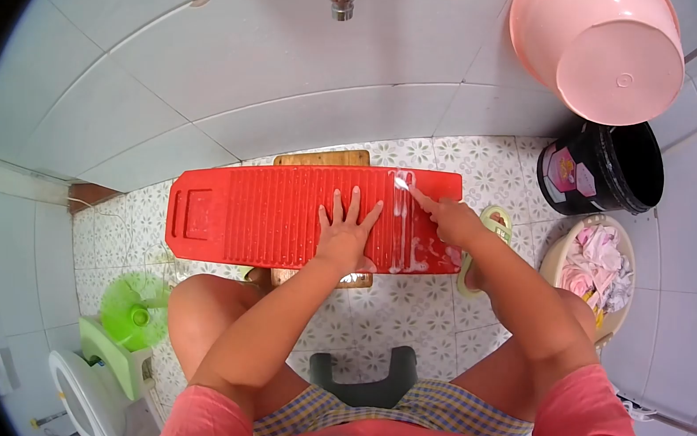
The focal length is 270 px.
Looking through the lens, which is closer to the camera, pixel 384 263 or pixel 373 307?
pixel 384 263

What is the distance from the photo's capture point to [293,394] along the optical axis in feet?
1.112

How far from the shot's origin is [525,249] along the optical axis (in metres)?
0.740

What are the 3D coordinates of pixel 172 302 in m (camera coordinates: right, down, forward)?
(-0.241, 0.109, 0.296)

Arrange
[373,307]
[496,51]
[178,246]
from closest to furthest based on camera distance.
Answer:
[496,51], [178,246], [373,307]

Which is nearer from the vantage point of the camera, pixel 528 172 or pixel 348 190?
pixel 348 190

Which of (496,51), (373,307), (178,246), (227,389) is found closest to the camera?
(227,389)

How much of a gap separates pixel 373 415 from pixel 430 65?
0.603m

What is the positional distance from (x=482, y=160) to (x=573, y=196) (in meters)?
0.318

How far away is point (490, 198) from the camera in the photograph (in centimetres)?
75.8

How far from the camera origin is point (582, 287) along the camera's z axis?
21.25 inches

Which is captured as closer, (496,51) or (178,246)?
(496,51)

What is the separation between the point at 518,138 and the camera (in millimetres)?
780

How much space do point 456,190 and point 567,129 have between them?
1.627 ft

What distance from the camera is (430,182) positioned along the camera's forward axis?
19.32 inches

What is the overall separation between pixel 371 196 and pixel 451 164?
40.6cm

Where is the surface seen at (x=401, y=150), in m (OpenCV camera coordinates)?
(0.155, -0.204, 0.786)

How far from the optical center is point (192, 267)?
795mm

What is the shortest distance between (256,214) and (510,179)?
75.0 centimetres

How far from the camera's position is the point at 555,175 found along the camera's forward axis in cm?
64.7

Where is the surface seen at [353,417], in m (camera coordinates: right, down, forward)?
(-0.002, 0.289, 0.319)

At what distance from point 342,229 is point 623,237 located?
90.2 cm

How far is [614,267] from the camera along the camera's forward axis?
20.06 inches
